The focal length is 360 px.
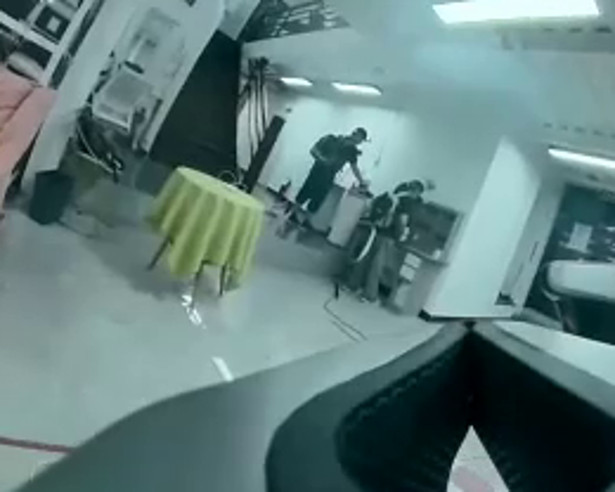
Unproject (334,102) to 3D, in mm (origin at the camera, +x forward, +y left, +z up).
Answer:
(6282, -385, 2572)

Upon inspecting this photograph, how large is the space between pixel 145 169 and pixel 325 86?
3.715 m

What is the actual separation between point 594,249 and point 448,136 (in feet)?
10.247

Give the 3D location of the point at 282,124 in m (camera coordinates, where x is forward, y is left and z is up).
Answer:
(5.423, 0.441, 1.805)

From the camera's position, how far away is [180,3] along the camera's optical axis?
722.1 cm

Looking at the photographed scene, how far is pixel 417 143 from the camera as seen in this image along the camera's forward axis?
4.577 metres

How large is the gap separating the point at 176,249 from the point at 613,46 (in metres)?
3.136

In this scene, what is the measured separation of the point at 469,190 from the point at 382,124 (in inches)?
79.22

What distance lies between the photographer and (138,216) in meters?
3.211

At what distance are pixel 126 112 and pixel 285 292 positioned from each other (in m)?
2.175

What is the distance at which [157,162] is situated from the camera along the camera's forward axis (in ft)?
15.780

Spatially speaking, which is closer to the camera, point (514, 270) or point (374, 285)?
point (374, 285)

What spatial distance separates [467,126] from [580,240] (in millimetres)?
2876

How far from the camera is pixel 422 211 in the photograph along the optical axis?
4.204 meters

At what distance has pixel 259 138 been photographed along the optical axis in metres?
5.938

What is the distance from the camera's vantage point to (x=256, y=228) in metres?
2.448

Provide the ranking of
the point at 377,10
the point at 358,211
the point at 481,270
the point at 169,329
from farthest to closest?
1. the point at 358,211
2. the point at 481,270
3. the point at 377,10
4. the point at 169,329

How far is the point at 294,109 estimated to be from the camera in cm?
732.9

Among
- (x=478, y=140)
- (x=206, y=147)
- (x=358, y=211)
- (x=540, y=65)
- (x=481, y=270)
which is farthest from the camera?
(x=206, y=147)

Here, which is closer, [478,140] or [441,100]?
[478,140]

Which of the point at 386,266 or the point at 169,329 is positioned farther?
the point at 386,266

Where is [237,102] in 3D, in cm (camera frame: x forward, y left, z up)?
(685.1, 145.6, 265.1)

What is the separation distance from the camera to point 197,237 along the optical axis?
7.214 feet
